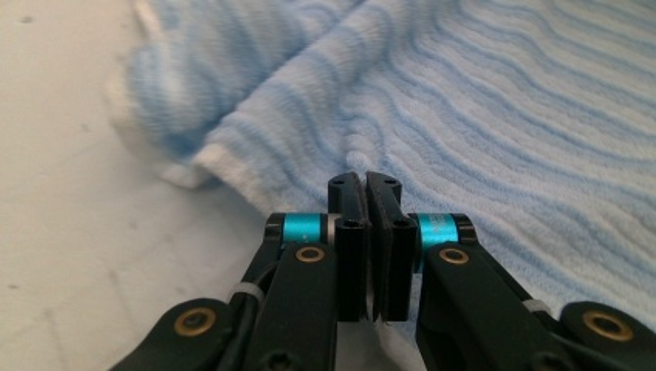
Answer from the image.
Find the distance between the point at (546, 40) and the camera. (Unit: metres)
0.162 metres from the camera.
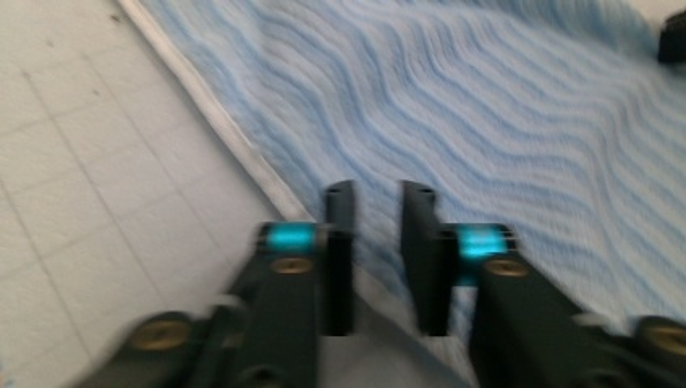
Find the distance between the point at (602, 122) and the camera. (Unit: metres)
0.179 metres from the camera.
